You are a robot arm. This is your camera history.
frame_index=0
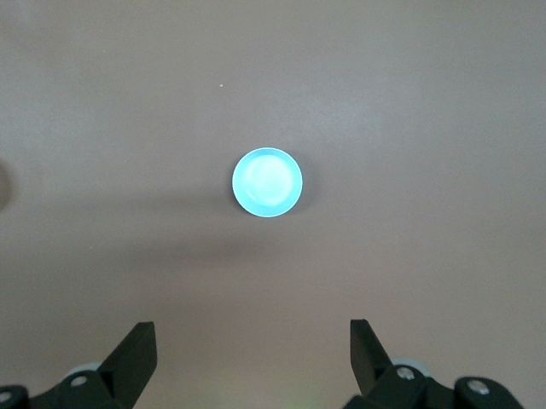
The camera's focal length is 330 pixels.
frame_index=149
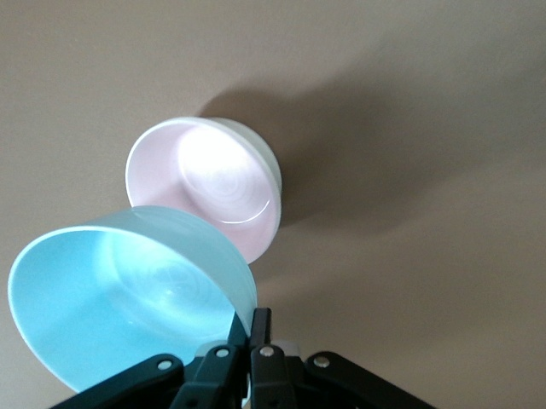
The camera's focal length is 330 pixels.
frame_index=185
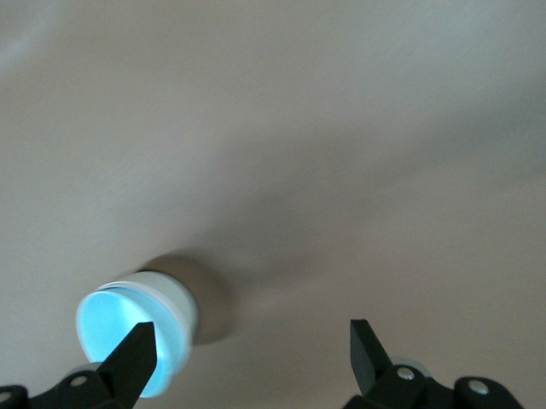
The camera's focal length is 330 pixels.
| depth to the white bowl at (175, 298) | 0.34 metres |
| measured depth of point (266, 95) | 0.30 metres |
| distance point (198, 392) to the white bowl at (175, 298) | 0.17 metres |
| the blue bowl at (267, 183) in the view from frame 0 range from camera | 0.61 metres |
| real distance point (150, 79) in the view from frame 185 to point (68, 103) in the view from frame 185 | 0.10 metres |
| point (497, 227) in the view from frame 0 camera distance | 0.62 metres |
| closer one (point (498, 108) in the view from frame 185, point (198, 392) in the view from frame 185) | Point (498, 108) in the view from frame 185 |
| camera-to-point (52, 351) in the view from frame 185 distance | 0.46 metres |
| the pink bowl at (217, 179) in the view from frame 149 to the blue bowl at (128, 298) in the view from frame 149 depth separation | 0.06 metres |
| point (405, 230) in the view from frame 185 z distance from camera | 0.31 metres |
